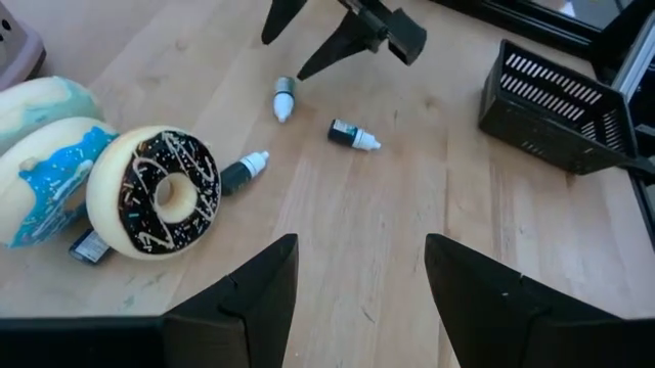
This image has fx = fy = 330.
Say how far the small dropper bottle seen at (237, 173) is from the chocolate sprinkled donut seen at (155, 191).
approx. 7.1 cm
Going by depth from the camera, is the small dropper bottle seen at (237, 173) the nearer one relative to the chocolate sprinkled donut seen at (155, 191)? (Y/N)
N
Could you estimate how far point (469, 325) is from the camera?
approx. 8.0 cm
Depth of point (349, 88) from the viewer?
approx. 34.9 cm
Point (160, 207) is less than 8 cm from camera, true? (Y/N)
N
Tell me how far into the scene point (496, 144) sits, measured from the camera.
approx. 35.9 cm
